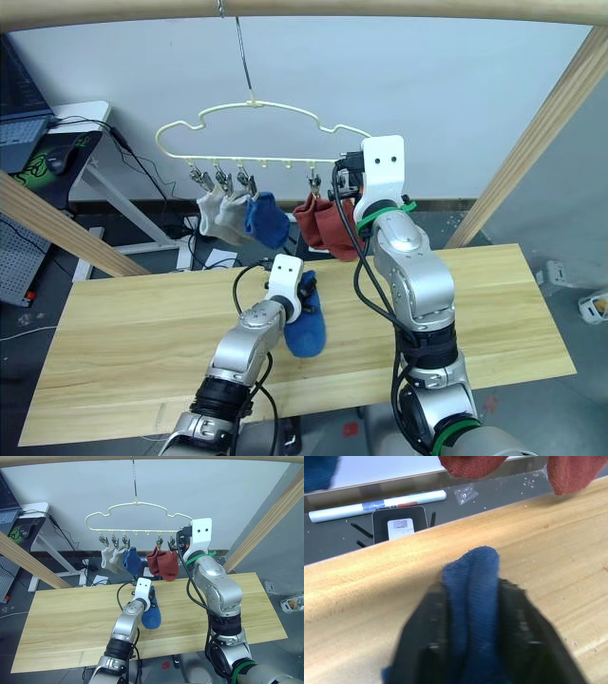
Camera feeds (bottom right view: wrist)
Input: As seen in the photo, which lies farther from the camera: point (475,623) or point (410,523)? Use a full sentence.
Output: Out of point (475,623) and point (410,523), the one further from the camera is point (410,523).
Input: Find the depth of point (604,641). I need it in m. Use a full sentence.
Output: The range from the camera to point (604,641) is 0.103 m.
Input: quick check: point (392,547) or the knit at (470,565) closer to cam? Use a full sentence.
Output: Between point (392,547) and the knit at (470,565), the one more in the foreground is the knit at (470,565).
Input: Which has the lower depth value, point (337,594) or point (522,553)? Use a full sentence.
Output: Depth-wise, of point (337,594) and point (522,553), the nearer is point (337,594).
Input: the depth at point (587,579), in m? Use a full sentence.
Output: Point (587,579) has a depth from the camera of 0.119 m.
